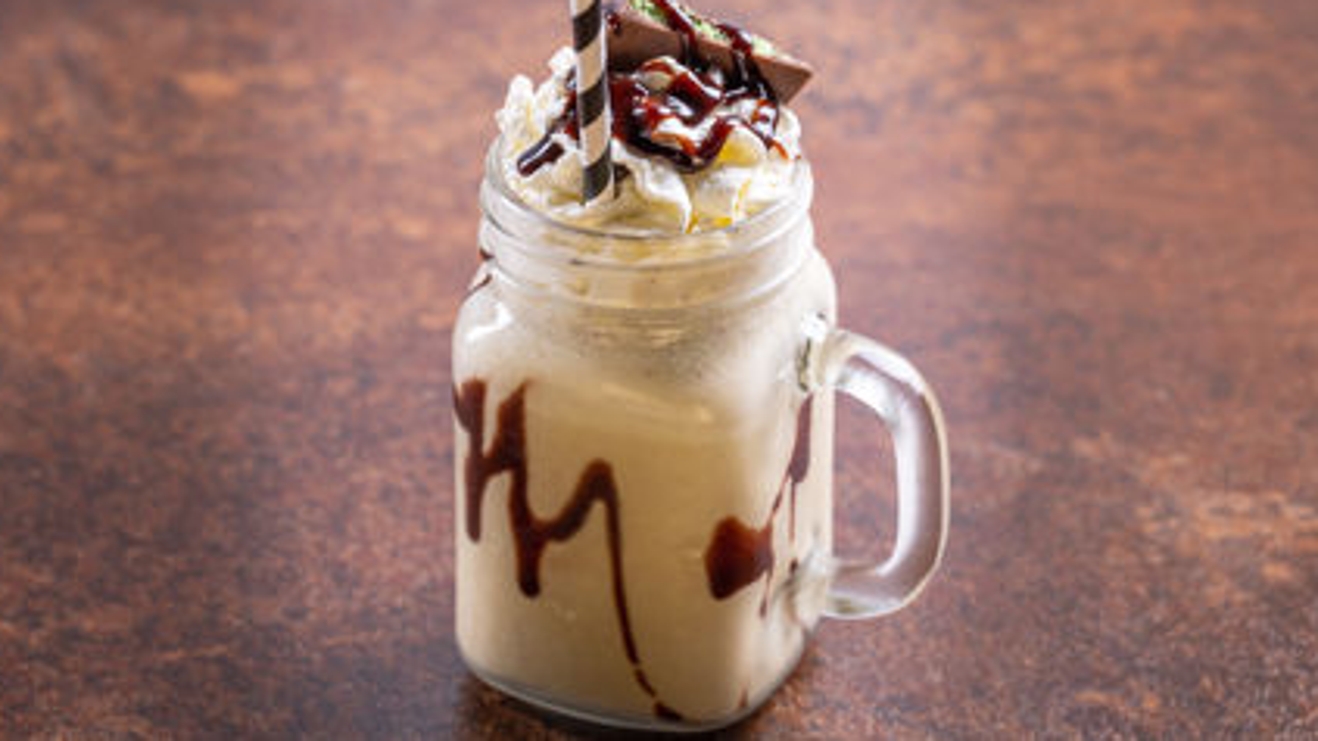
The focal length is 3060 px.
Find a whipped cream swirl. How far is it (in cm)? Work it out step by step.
Pixel: (646, 172)
Edges: (500, 141), (796, 172)
Span in pixels = √((796 - 500)² + (172 - 141)²) = 298 px
True span ≈ 6.4 cm
Depth = focal length · true span / span in pixels = 3060 · 6.4 / 298 = 65.7 cm
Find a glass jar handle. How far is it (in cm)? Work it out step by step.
Pixel: (911, 468)
Edges: (870, 340), (902, 605)
Span in pixels = √((902 - 870)² + (605 - 340)²) = 267 px
True span ≈ 5.9 cm
Depth = focal length · true span / span in pixels = 3060 · 5.9 / 267 = 67.6 cm
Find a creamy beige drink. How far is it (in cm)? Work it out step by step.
Pixel: (646, 396)
Edges: (627, 720), (665, 4)
Span in pixels = √((665 - 627)² + (720 - 4)²) = 717 px
True span ≈ 15.6 cm
Depth = focal length · true span / span in pixels = 3060 · 15.6 / 717 = 66.6 cm
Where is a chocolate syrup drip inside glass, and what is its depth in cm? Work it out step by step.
Pixel: (525, 515)
Edges: (456, 387), (680, 717)
Span in pixels = √((680 - 456)² + (717 - 387)²) = 399 px
True span ≈ 8.7 cm
Depth = focal length · true span / span in pixels = 3060 · 8.7 / 399 = 66.7 cm
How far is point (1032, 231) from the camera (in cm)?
89.1
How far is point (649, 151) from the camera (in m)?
0.65
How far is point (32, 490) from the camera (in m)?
0.77
